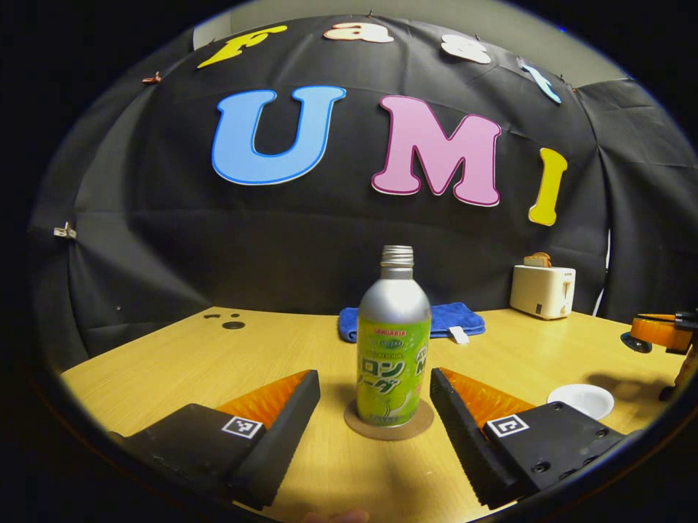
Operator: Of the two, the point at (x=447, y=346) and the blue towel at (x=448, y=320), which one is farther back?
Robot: the blue towel at (x=448, y=320)
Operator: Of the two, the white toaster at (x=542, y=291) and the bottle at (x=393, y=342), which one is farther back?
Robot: the white toaster
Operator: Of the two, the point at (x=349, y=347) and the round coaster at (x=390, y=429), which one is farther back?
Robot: the point at (x=349, y=347)
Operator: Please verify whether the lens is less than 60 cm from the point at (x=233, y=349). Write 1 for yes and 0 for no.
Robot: 1
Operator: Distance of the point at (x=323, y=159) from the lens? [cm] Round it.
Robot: 42 cm
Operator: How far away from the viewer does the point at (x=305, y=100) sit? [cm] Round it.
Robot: 38 cm
